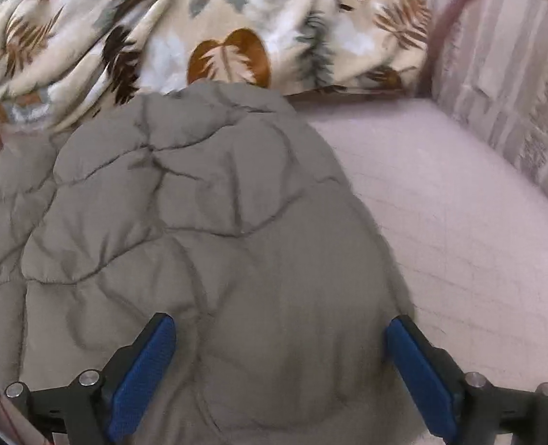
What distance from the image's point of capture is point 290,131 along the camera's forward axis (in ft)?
0.68

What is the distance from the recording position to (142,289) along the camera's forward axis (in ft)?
0.39

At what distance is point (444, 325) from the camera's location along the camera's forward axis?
200 mm

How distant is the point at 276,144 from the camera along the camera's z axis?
0.630ft

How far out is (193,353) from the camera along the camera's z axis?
104mm

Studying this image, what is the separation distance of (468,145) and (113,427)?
20.97 inches

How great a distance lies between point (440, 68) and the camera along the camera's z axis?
45.7cm

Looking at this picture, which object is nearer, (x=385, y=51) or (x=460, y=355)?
(x=460, y=355)

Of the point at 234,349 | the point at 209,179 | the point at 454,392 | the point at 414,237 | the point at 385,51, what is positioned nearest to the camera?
the point at 454,392

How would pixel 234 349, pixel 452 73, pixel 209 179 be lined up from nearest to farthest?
1. pixel 234 349
2. pixel 209 179
3. pixel 452 73

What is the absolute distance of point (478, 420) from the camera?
0.05m

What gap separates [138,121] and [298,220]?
0.525ft

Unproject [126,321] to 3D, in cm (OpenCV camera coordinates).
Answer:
(-6.1, 4.0, 10.5)

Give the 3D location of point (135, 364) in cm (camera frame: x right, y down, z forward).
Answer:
(-4.2, 4.2, 7.4)

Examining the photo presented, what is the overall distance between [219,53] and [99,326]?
35.3 cm

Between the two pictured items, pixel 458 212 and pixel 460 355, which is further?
pixel 458 212

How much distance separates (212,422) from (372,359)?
0.07m

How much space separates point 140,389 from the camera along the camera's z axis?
0.07 metres

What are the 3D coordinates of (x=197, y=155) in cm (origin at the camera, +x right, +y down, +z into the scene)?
(-4.9, -4.3, 18.2)

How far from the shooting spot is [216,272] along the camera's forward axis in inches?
4.90

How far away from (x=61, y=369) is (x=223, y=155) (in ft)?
0.49

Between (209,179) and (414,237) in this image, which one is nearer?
(209,179)

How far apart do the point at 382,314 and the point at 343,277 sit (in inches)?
0.94
